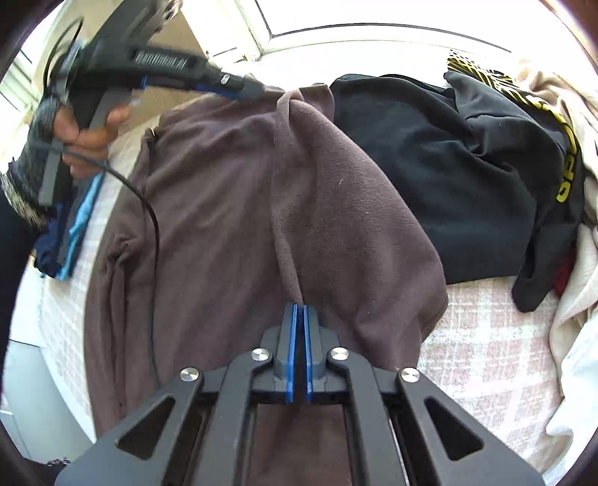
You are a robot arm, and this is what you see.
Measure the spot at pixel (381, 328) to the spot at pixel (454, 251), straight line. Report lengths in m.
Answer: About 0.072 m.
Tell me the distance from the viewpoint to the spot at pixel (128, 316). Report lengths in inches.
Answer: About 7.2 in.
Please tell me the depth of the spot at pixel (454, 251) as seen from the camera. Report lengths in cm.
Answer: About 12.3 cm.
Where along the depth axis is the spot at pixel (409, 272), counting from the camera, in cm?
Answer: About 11.2 cm.
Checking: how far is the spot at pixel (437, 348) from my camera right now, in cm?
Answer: About 11.6 cm.
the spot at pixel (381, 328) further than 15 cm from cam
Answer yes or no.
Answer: No.
